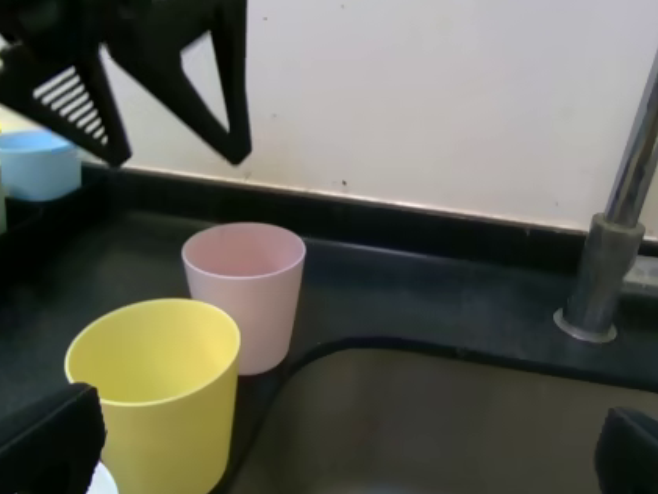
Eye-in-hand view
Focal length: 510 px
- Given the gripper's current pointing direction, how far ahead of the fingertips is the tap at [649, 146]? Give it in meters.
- 0.280 metres.
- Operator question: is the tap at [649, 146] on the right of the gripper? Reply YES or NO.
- YES.
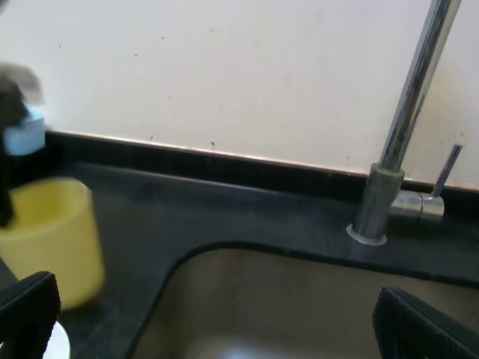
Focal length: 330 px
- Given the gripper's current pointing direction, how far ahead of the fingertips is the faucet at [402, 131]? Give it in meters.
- 0.280 metres.
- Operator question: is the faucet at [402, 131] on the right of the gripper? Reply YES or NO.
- YES.
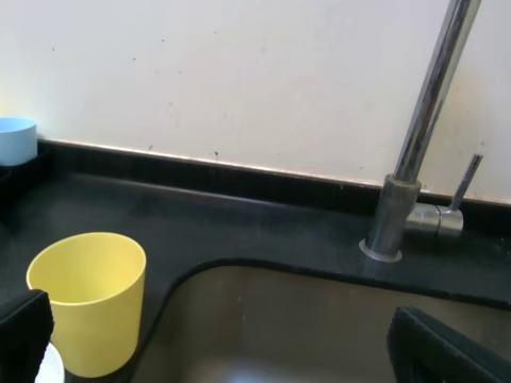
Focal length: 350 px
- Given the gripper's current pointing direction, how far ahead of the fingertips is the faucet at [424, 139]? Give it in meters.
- 0.279 metres.
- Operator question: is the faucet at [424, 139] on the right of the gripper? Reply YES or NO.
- YES.
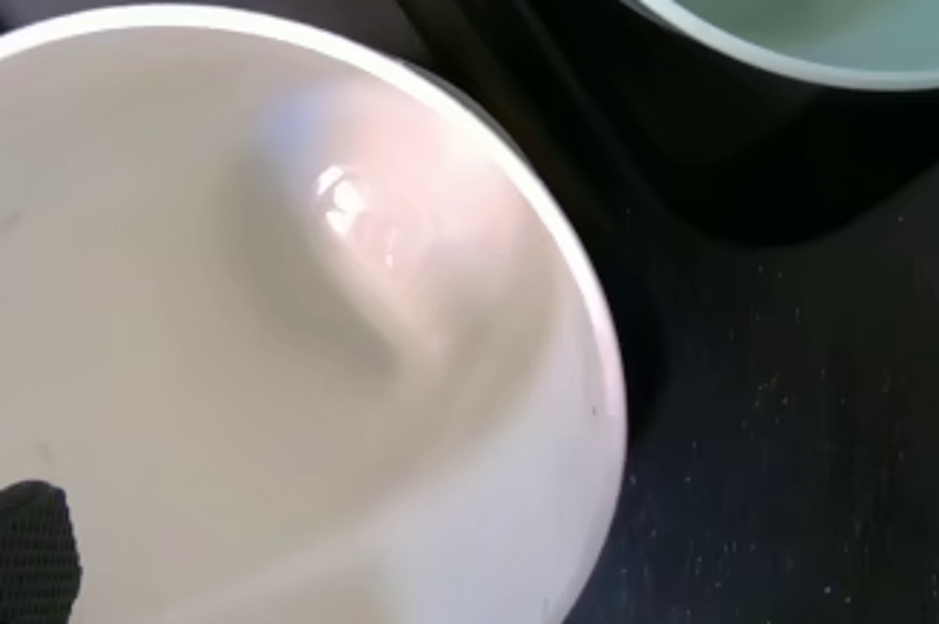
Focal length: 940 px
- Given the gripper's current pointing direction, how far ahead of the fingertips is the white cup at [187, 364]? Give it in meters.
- 0.049 metres.
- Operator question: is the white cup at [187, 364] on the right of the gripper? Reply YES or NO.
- NO.
